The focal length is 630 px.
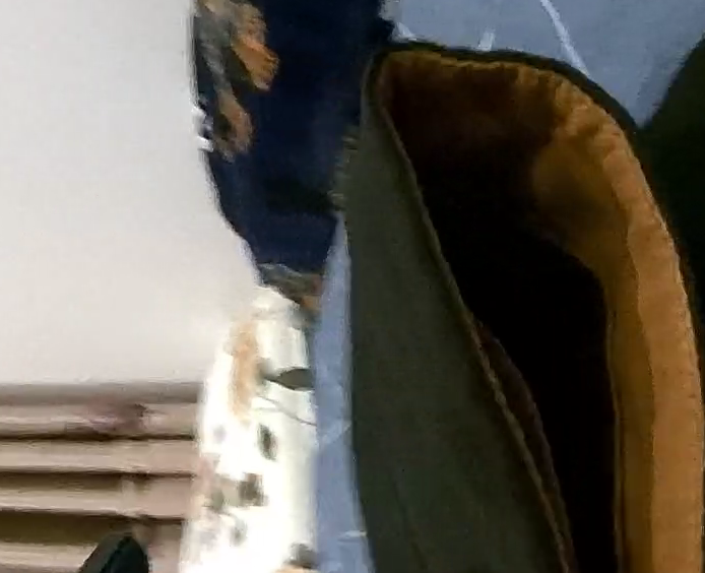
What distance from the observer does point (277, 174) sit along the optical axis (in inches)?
21.85

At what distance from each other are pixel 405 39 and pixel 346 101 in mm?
95

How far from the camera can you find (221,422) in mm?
991

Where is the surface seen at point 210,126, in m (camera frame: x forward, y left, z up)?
(0.671, 0.156, 0.180)

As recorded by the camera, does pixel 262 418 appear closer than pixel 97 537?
Yes

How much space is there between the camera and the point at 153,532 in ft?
3.647

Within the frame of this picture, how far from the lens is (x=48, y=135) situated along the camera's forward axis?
71.7 cm

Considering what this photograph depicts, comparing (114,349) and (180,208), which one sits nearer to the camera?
(180,208)

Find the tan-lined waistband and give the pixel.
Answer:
(639, 328)

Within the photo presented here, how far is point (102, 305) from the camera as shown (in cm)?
102.8

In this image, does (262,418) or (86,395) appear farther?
(86,395)

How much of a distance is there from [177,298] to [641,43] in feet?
3.144

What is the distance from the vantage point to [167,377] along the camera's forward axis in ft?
4.113

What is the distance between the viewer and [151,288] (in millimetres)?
1002

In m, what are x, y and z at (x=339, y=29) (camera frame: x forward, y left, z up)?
(0.421, 0.010, 0.183)

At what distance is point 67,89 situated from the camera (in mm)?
666

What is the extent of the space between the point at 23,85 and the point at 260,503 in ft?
2.033

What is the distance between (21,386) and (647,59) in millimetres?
1375
